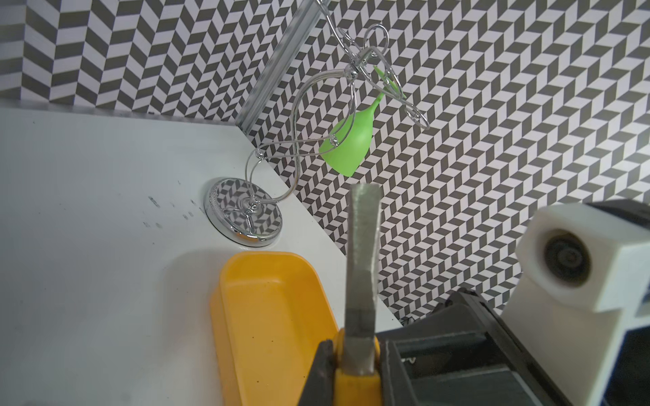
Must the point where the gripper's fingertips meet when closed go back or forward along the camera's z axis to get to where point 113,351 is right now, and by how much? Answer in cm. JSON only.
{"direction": "forward", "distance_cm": 13.3}

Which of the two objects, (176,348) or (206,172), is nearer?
(176,348)

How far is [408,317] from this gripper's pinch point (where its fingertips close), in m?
0.650

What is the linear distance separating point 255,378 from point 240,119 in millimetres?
590

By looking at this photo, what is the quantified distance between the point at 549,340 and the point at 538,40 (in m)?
0.538

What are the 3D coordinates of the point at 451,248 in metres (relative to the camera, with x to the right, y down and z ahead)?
(0.270, 0.070, 0.579)

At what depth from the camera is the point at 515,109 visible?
1.496 ft

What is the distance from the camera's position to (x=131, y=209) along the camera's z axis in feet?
1.044

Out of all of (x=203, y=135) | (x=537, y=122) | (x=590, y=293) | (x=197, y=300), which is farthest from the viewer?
(x=203, y=135)

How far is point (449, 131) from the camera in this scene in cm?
50.4

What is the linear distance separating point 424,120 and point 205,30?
445 mm

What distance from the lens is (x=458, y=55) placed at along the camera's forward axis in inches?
17.99

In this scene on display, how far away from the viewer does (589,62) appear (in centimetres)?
40.2

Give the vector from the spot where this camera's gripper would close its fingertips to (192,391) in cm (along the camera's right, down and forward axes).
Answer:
(-17.1, 12.9, 15.6)

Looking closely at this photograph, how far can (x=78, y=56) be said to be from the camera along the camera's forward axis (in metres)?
0.303

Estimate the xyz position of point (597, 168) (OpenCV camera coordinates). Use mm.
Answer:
(493, -93, 444)

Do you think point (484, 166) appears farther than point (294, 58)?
No

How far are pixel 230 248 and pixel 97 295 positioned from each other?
166 mm

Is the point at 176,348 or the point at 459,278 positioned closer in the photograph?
the point at 176,348

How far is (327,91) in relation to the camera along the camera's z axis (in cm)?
56.2

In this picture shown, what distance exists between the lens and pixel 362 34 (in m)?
0.493

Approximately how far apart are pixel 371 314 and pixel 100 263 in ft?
1.140

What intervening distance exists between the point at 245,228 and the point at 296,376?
24.3 cm

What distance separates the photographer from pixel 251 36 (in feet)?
1.542

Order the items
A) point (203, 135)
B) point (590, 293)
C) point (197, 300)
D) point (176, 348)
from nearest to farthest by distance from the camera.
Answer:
point (590, 293), point (176, 348), point (197, 300), point (203, 135)

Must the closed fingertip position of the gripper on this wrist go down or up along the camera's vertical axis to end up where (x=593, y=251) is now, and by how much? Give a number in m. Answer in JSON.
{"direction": "up", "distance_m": 0.040}

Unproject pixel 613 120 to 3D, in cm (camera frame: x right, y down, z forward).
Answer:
(49.0, -17.1, 41.5)
